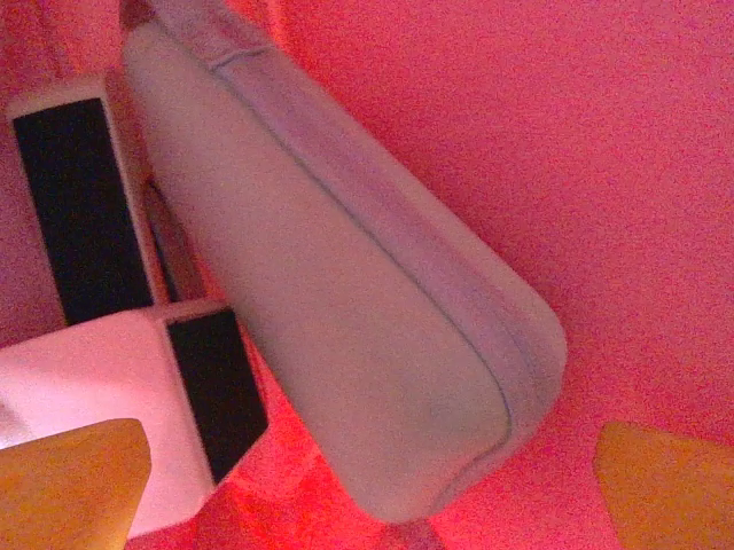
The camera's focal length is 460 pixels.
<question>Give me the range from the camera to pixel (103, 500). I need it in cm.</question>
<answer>8.0</answer>
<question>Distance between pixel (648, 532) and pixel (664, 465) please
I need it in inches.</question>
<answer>0.5</answer>
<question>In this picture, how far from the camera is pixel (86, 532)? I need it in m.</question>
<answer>0.075</answer>
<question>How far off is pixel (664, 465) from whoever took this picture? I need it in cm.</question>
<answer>7.5</answer>
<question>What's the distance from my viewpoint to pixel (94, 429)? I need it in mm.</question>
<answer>83</answer>
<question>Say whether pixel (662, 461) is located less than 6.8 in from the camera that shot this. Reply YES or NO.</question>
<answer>YES.</answer>
